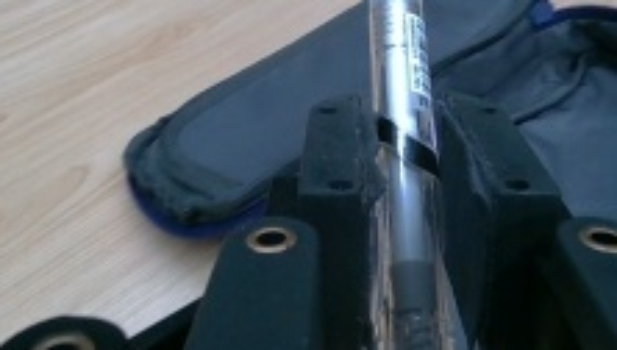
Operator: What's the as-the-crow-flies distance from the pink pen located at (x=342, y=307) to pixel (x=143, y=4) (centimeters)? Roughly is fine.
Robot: I can't spot any pink pen.
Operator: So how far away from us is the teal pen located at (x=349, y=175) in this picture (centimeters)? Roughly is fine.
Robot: I can't see the teal pen here.
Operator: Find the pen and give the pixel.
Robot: (x=398, y=15)
